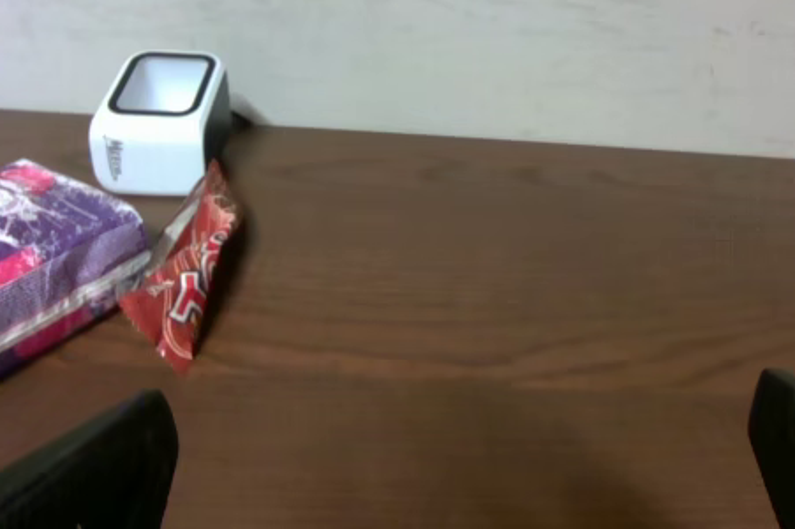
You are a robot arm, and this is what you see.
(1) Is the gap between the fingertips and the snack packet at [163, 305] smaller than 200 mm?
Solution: no
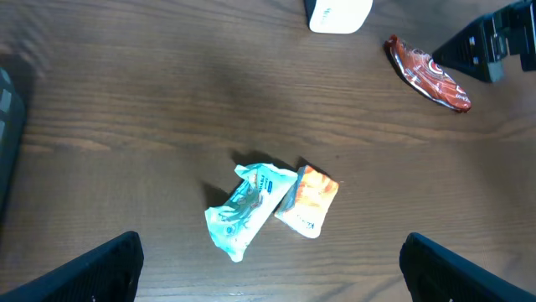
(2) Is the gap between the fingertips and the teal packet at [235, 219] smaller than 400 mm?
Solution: yes
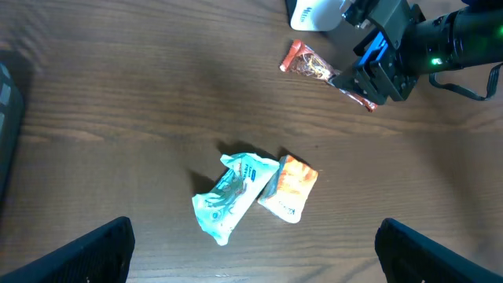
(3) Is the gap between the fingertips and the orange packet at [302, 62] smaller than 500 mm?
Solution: yes
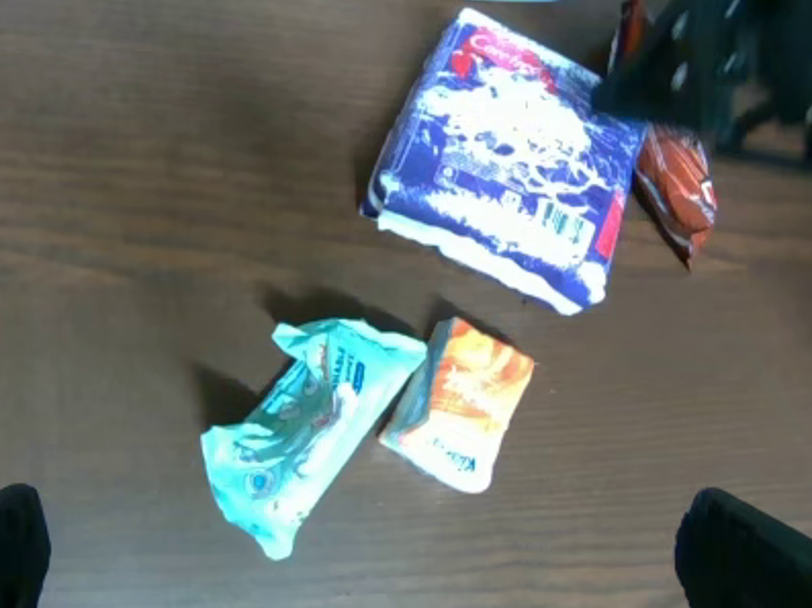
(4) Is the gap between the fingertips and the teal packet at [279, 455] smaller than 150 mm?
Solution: no
